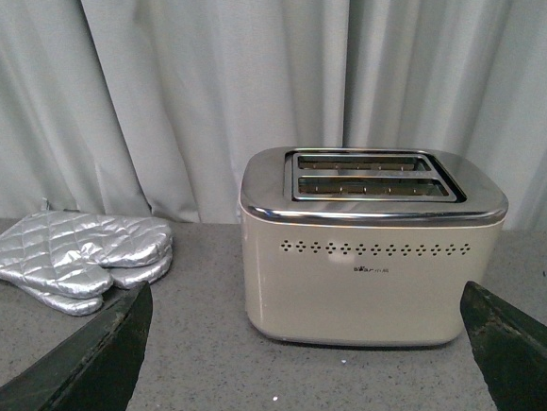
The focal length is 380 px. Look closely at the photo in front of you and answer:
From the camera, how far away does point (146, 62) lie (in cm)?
49.6

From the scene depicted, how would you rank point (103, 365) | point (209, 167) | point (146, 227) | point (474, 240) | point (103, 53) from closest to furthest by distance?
1. point (103, 365)
2. point (474, 240)
3. point (103, 53)
4. point (146, 227)
5. point (209, 167)

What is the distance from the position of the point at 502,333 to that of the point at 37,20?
0.580m

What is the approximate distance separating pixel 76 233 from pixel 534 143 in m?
0.675

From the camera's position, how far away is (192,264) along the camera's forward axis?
54.1 centimetres

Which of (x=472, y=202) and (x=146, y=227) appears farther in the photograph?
(x=146, y=227)

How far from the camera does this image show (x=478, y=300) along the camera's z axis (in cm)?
9.3

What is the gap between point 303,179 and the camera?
37.5 centimetres

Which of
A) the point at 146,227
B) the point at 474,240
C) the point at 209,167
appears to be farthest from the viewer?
the point at 209,167

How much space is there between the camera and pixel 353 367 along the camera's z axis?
0.394 metres

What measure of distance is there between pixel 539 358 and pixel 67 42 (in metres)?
0.567

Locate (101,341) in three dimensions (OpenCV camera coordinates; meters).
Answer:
(-0.034, 0.027, 0.074)

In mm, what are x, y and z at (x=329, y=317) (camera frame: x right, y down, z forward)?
(57, 114, 380)

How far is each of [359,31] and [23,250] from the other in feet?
1.789

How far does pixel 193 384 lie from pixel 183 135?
1.163ft

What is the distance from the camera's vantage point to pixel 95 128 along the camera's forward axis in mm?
541

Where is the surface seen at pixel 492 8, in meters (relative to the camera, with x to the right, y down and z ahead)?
(0.270, -0.242, 0.463)

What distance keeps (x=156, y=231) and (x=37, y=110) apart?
24.9cm

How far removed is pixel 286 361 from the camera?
0.400 m

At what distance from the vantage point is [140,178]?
1.903ft

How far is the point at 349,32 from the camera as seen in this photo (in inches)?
19.60

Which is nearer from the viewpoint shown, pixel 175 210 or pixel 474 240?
pixel 474 240
